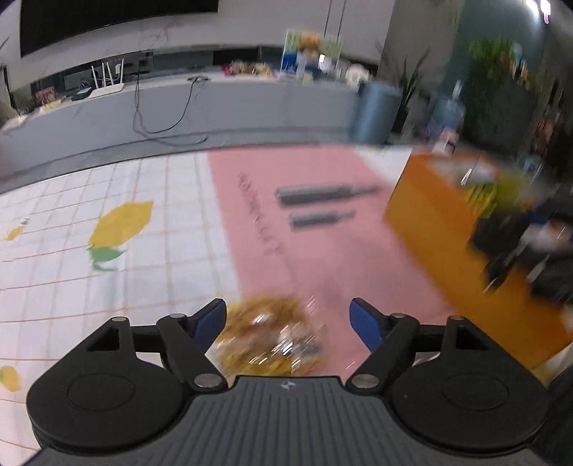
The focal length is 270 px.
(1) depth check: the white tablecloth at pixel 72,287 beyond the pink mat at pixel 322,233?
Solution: no
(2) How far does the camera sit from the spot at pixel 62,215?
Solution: Judging by eye, the spot at pixel 62,215 is 11.3 in from the camera.
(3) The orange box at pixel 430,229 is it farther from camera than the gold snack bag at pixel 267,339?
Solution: yes
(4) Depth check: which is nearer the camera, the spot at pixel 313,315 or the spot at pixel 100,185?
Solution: Measured from the camera, the closer of the spot at pixel 313,315 and the spot at pixel 100,185 is the spot at pixel 313,315.
